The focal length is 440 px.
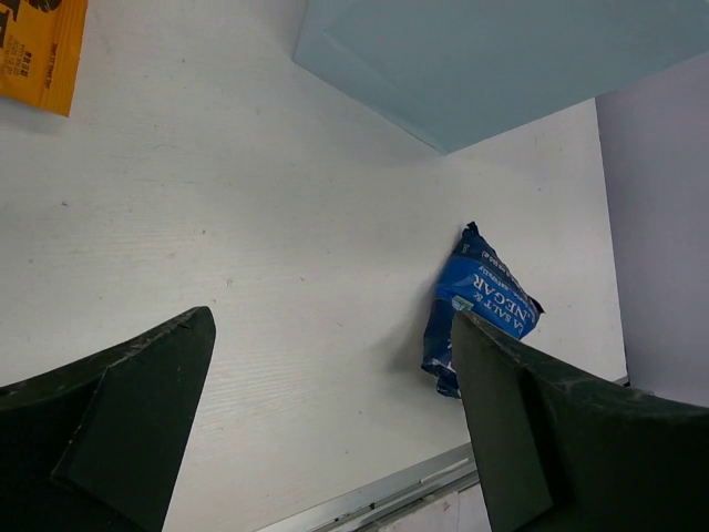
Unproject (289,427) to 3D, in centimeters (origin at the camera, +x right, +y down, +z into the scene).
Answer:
(-4.8, 13.5, 37.3)

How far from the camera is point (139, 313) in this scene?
315mm

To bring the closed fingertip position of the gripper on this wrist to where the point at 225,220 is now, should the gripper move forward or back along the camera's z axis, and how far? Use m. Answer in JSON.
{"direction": "forward", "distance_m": 0.206}

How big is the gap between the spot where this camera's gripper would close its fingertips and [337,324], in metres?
0.26

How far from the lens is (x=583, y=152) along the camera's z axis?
68.3cm

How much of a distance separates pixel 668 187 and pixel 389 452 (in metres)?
0.62

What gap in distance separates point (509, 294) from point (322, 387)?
0.737 feet

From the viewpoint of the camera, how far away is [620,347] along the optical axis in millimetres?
707

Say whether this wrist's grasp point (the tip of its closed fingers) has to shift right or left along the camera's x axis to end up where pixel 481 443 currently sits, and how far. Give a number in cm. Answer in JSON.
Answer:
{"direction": "right", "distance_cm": 4.2}

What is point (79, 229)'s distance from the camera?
0.30 metres

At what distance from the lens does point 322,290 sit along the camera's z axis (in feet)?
1.32

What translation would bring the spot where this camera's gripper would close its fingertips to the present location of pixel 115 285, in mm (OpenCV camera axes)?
(-158, -6, 158)

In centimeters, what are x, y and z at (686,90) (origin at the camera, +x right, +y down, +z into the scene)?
(52.4, -27.7, 66.3)

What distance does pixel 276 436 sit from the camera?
366 mm

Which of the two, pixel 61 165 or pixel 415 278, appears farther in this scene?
pixel 415 278

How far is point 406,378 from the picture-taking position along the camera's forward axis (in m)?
0.45

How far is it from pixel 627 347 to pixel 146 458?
0.85 meters

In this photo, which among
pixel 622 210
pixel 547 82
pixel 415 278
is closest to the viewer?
pixel 547 82

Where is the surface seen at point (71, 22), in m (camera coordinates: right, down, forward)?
(-0.173, -0.156, 0.271)

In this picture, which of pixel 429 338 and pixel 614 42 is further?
pixel 429 338

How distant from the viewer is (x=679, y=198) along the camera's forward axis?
67.9 cm

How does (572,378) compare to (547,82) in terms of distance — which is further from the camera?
(547,82)

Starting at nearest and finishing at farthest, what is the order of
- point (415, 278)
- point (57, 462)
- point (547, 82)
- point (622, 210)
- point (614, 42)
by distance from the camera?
point (57, 462) → point (614, 42) → point (547, 82) → point (415, 278) → point (622, 210)

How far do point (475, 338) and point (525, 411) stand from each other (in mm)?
36

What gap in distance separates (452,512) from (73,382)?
482 millimetres

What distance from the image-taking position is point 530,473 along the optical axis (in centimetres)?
8.6

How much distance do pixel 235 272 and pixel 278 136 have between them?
5.04 inches
